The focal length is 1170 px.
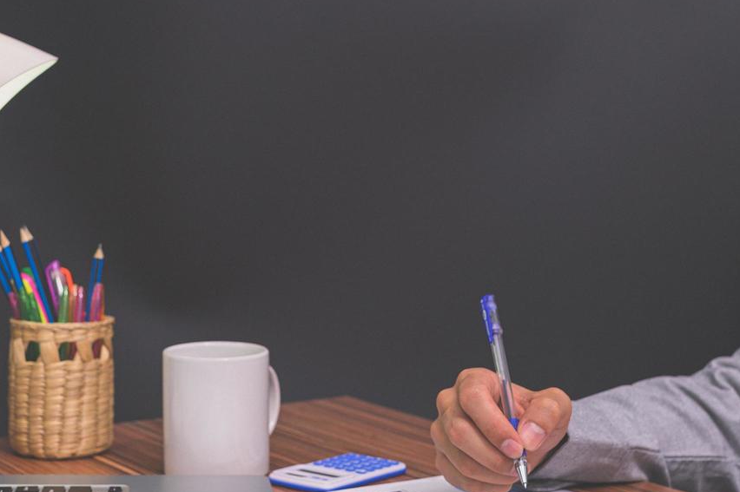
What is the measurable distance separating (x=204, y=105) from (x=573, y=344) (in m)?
0.63

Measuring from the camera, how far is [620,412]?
1099 mm

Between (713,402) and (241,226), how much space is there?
68 cm

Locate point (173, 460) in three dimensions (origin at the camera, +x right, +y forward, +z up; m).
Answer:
(-0.17, 1.03, -0.19)

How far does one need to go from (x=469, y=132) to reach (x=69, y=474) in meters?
0.83

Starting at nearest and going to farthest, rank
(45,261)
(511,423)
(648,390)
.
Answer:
(511,423), (648,390), (45,261)

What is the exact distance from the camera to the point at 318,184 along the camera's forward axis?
1.61 meters

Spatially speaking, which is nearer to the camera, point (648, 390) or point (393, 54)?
point (648, 390)

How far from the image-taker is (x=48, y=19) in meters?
1.45

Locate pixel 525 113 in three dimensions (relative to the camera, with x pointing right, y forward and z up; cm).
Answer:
(22, 166, 19)

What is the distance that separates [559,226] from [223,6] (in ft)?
1.88

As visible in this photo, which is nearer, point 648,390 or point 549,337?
point 648,390

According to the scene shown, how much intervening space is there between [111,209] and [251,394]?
568 mm

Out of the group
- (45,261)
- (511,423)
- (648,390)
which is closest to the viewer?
(511,423)

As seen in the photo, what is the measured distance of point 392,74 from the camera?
1.61 m

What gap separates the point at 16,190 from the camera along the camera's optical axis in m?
1.46

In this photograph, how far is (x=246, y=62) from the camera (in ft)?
5.09

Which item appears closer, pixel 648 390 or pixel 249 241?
pixel 648 390

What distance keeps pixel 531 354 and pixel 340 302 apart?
0.29 metres

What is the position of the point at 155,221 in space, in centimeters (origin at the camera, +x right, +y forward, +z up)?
(-28, 154, 3)

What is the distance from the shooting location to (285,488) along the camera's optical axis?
102 cm

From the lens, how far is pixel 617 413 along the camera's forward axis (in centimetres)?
109

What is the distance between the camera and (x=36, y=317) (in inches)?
43.8
